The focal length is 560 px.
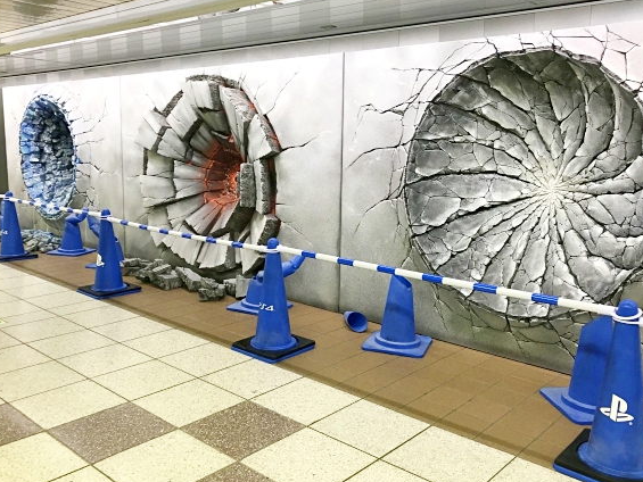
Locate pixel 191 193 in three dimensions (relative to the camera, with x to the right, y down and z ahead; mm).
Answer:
(-1539, -561, 6695)

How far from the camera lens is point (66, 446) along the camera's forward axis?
3005 millimetres

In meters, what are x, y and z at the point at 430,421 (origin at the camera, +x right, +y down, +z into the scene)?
(0.65, 1.07, 3.35)

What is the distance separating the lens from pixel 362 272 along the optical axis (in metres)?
5.21

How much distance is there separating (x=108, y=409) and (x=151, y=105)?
180 inches

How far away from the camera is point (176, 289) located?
6355 mm

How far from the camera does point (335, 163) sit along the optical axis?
5.24 meters

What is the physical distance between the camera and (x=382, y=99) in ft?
15.7

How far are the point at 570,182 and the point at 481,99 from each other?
3.08 feet

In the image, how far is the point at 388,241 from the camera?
16.2 ft

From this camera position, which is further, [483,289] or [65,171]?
[65,171]

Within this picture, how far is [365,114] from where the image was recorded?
16.2ft

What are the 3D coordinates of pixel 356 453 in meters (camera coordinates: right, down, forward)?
(0.19, 1.12, 2.97)

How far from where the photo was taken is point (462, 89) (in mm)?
4392

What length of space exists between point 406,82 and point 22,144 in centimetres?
738

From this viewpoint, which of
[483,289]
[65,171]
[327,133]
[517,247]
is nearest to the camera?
[483,289]

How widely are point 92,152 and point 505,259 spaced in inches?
241

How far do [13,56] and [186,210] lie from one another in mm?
3376

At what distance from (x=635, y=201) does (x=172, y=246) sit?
4.99 m

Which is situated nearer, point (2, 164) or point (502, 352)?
point (502, 352)

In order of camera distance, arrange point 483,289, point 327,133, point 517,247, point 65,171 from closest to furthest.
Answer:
point 483,289 < point 517,247 < point 327,133 < point 65,171

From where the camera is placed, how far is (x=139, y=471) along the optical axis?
2.78 metres
